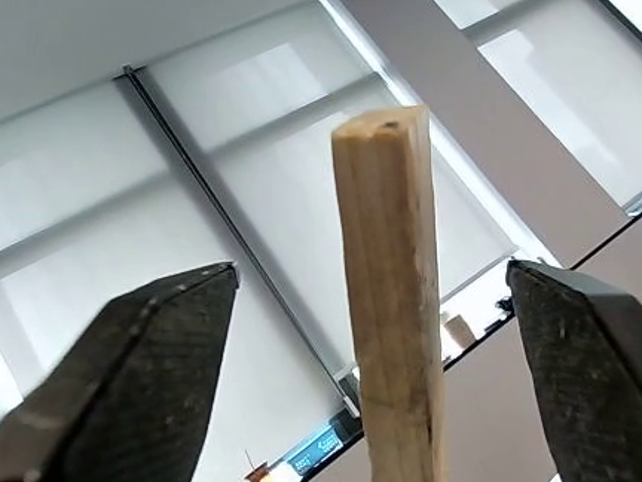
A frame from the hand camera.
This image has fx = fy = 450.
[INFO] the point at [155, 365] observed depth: 6.9 centimetres
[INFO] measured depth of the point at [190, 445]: 8.1 centimetres
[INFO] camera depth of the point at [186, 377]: 7.8 centimetres
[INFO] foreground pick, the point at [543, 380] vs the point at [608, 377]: The point at [608, 377]
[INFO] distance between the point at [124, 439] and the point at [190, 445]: 2.0 centimetres
